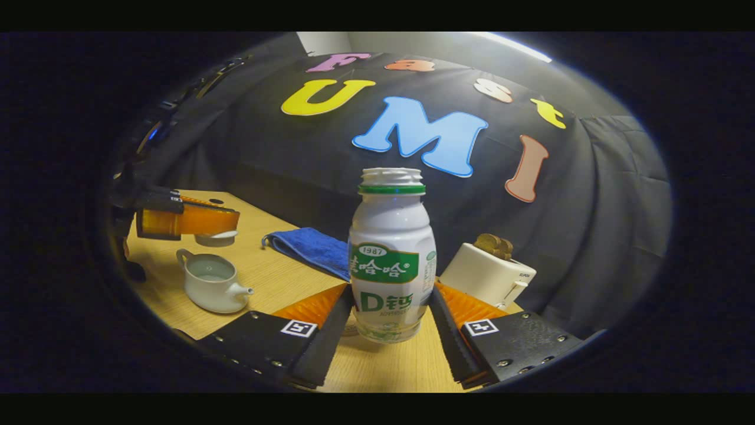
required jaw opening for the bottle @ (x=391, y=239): 5.5 centimetres
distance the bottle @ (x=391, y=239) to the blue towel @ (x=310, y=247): 30.7 centimetres
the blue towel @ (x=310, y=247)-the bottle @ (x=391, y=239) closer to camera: the bottle
